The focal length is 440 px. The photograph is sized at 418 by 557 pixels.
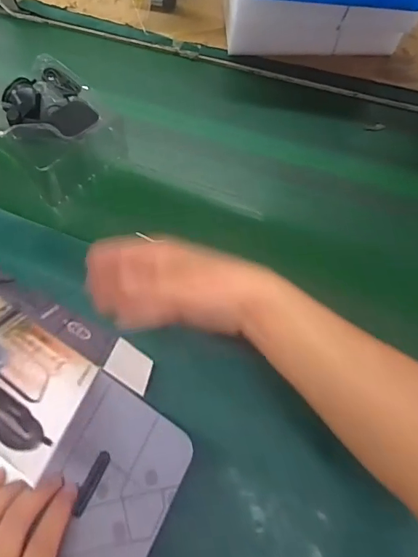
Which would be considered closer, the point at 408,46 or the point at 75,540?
the point at 75,540

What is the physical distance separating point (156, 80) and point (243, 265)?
20.05 inches

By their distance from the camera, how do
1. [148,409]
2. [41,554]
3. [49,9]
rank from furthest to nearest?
[49,9] > [148,409] > [41,554]

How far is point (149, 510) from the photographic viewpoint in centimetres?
42.3

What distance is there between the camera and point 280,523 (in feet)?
1.74

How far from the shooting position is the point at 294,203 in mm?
869

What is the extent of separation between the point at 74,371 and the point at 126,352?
0.319ft

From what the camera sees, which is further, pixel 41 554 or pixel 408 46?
pixel 408 46

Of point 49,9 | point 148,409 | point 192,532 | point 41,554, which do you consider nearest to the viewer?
point 41,554

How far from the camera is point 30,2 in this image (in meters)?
0.73

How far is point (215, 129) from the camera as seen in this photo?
813 millimetres

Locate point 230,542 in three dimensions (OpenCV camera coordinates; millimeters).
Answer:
(10, 267, 609)

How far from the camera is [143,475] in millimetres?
425

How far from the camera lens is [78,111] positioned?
22.64 inches

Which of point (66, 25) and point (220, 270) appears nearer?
point (220, 270)

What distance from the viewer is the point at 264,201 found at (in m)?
0.88

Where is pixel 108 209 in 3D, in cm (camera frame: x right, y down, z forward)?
(-14.6, -10.0, 62.6)

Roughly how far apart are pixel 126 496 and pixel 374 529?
10.76 inches

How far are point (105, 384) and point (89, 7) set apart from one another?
0.71 m

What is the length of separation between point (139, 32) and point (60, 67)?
0.686 ft

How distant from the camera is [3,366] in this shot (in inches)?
13.94

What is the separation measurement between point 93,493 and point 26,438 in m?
0.13

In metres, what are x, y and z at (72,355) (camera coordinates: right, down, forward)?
(-0.130, 0.066, 0.431)
